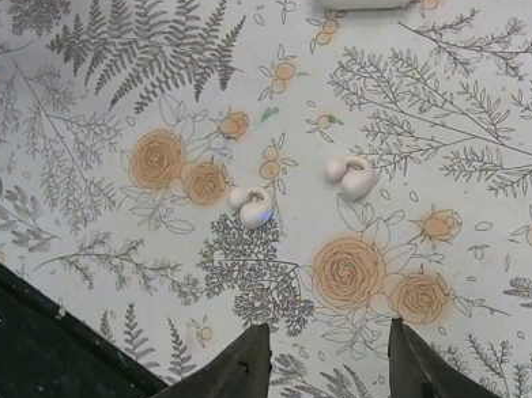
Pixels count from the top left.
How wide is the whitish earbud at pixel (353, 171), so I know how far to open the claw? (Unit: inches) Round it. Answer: about 1 inch
